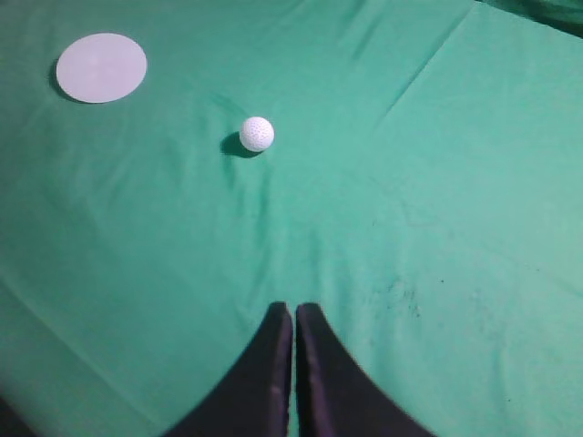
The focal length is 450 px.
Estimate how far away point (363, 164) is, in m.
0.521
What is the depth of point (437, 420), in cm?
37.9
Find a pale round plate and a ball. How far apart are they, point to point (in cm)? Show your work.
Pale round plate: at (102, 67), depth: about 62.0 cm
Ball: at (256, 134), depth: about 50.9 cm
Difference across the image: about 24.6 cm
Depth difference = 62.0 - 50.9 = 11.1 cm
Total distance = sqrt(difference across the image^2 + depth difference^2) = sqrt(24.6^2 + 11.1^2) = 27.0 cm
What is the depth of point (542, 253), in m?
0.449
